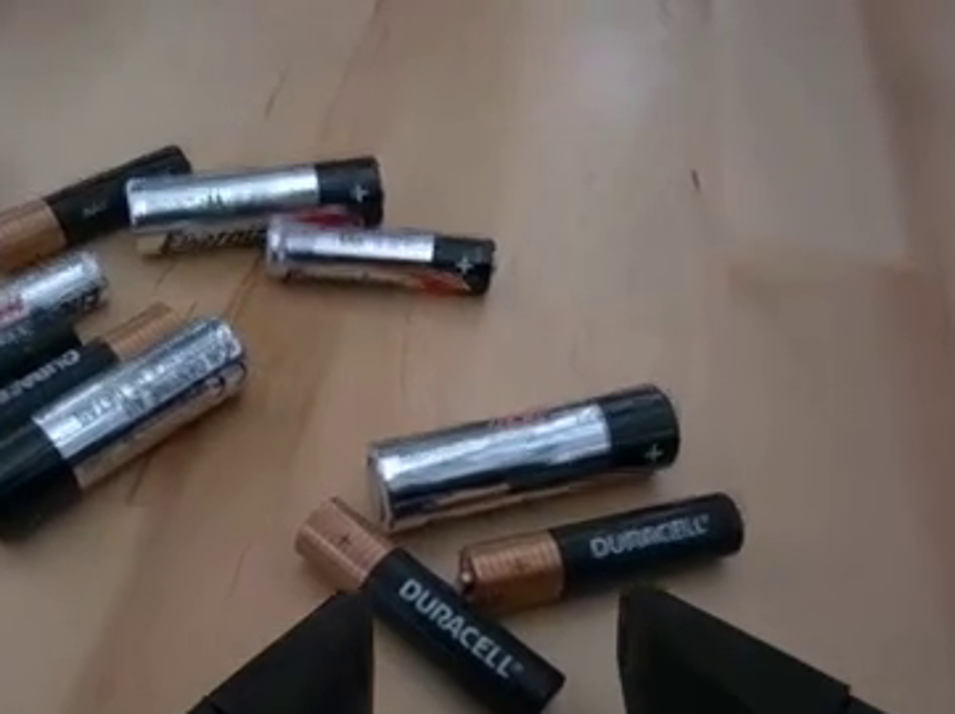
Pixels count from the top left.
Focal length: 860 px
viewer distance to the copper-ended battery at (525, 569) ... 0.12 m
